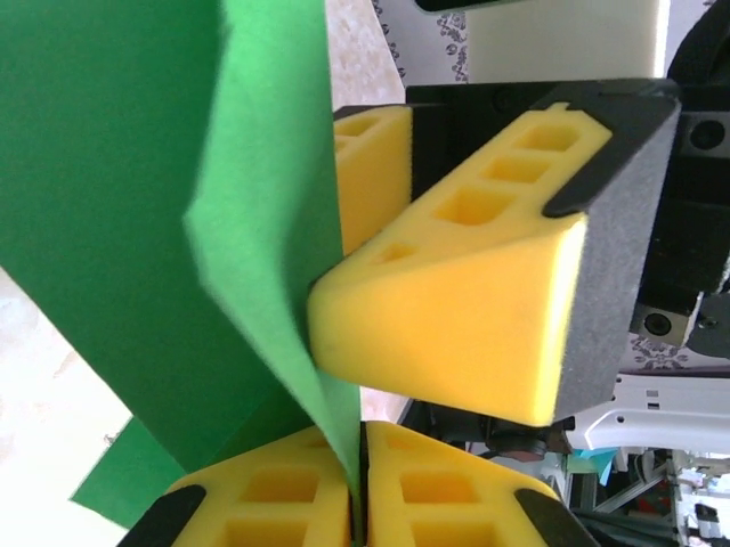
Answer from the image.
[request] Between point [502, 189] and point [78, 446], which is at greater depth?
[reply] Point [78, 446]
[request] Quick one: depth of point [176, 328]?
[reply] 7.7 cm
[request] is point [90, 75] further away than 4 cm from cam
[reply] Yes
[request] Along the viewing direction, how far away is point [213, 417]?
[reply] 8.5 cm
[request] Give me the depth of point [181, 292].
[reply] 7.5 cm
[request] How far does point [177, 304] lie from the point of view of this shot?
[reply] 7.6 cm
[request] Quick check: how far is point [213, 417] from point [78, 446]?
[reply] 18.3 cm
